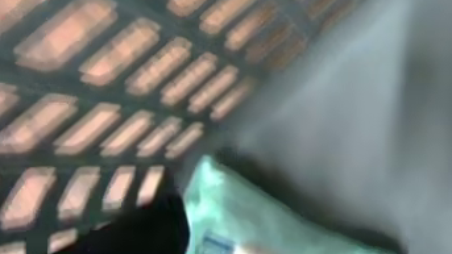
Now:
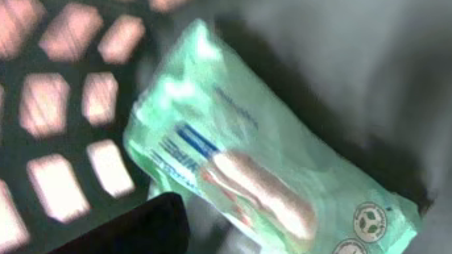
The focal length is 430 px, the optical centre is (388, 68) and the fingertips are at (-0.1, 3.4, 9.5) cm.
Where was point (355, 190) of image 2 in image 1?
[341, 253]
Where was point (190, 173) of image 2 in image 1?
out of view
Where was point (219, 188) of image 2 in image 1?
out of view
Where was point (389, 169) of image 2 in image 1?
[366, 232]
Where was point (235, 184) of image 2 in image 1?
out of view
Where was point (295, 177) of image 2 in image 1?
[295, 252]
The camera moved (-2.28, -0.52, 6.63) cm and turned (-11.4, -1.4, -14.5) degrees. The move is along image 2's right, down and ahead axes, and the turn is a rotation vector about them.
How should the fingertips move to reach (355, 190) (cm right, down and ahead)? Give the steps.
Match in image 1: (341, 253)
Lens distortion: small
With the camera's turn undone = (341, 253) rotated by (11.4, 1.4, 14.5) degrees = (322, 144)
Parallax in y = 144 - 190 = -46 px
Pixels from centre = 144 - 68 = 76 px
Depth = (focal length * move down - pixels from centre * move ahead) / parallax = (430 * (-0.52) - 76 * 6.63) / (-46) = (-223.6 - 503.88) / (-46) = -727.48 / (-46) = 15.8 cm
Right of the camera = (x - centre x) * depth / focal length = (355 - 388) * 15.8 / 430 = -1.2 cm
Down from the camera = (y - centre y) * depth / focal length = (190 - 68) * 15.8 / 430 = 4.5 cm
From the fingertips = (right, down, depth) - fingertips = (-1.2, 4.5, 15.8) - (-0.1, 3.4, 9.5) = (-1.1, 1.1, 6.3) cm
If I closed now, would that point be between the fingertips? no
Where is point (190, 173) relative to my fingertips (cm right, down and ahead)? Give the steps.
Match in image 1: out of view, so can't triangulate
Depth ≈ 15.0 cm
Right of the camera = (x - centre x) * depth / focal length = (190 - 388) * 15.0 / 430 = -6.9 cm
Down from the camera = (y - centre y) * depth / focal length = (173 - 68) * 15.0 / 430 = 3.7 cm
From the fingertips = (right, down, depth) - fingertips = (-6.9, 3.7, 15.0) - (-0.1, 3.4, 9.5) = (-6.8, 0.3, 5.5) cm
If I closed now, would that point be between the fingertips? no
